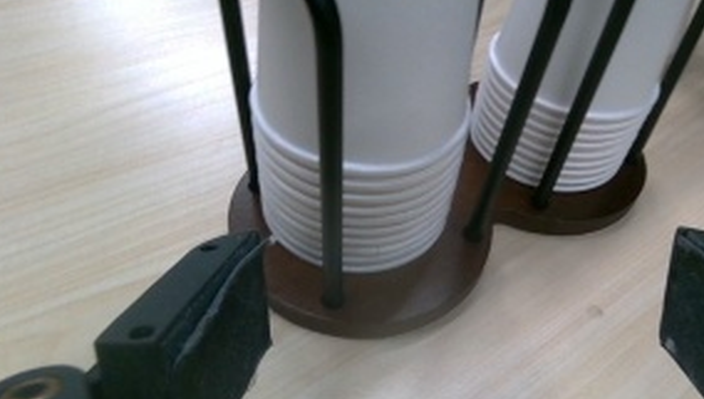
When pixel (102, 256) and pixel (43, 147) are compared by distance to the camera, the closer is pixel (102, 256).
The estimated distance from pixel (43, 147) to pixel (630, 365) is 26.6 centimetres.
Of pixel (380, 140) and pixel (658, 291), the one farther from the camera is pixel (658, 291).
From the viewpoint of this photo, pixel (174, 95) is 29.1 centimetres away.
